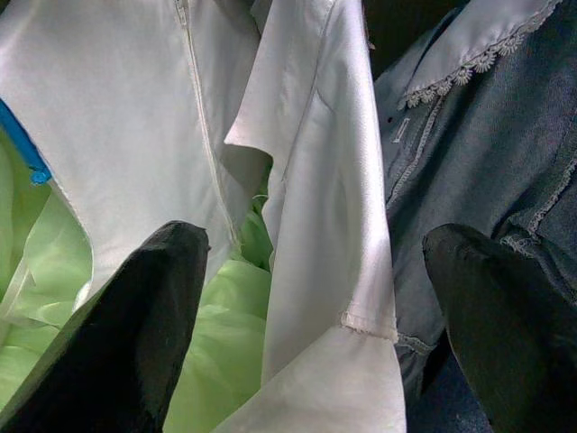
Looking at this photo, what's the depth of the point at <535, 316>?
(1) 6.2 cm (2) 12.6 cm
(1)
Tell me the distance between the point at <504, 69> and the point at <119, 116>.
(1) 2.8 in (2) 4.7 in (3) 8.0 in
(3)
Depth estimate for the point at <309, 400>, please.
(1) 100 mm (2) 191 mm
(1)
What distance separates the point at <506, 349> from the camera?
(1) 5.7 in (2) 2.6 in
(2)
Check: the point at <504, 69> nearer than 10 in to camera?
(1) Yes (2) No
(1)
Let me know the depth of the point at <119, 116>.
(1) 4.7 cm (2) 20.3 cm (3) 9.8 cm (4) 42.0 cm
(2)
